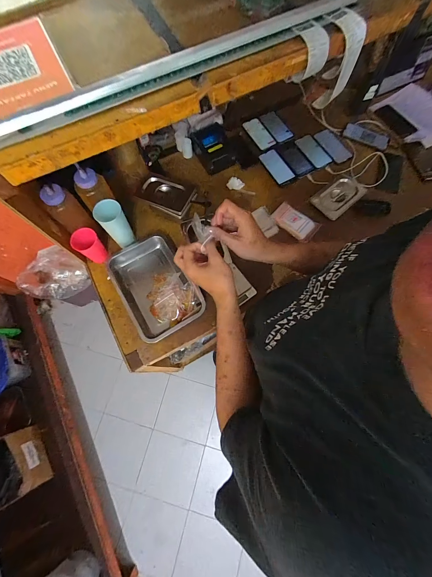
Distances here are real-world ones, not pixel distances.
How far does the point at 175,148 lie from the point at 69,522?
1673 mm

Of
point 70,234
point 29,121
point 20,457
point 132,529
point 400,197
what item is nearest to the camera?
point 29,121

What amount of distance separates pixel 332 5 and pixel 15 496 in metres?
1.856

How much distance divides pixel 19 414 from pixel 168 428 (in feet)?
2.392

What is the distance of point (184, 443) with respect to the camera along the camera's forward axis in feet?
4.758

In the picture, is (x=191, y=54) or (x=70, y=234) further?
(x=70, y=234)

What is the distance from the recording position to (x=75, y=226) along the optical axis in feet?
2.446

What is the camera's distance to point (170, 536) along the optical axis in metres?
1.362

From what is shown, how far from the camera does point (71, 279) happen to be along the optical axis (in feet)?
4.284

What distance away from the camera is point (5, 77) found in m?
0.541

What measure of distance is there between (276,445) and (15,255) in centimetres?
150.7

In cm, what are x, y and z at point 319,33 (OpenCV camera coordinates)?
(22.8, -56.2, 55.7)

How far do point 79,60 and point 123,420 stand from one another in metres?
1.549

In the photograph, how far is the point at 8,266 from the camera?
129.4cm

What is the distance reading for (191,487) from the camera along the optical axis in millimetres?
1419

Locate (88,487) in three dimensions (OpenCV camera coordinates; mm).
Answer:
(-635, 992, 1258)

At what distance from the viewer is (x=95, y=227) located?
0.779 m

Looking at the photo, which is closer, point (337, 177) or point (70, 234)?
point (70, 234)

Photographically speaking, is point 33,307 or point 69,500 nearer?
point 69,500

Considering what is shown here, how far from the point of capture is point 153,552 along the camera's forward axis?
130.1 centimetres

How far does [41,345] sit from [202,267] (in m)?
1.386

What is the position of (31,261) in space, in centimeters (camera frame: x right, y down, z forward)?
(-95.0, -13.7, 130.0)

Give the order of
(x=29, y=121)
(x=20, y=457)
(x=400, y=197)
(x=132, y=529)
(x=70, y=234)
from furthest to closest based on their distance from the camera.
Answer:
(x=132, y=529) > (x=20, y=457) > (x=400, y=197) > (x=70, y=234) > (x=29, y=121)
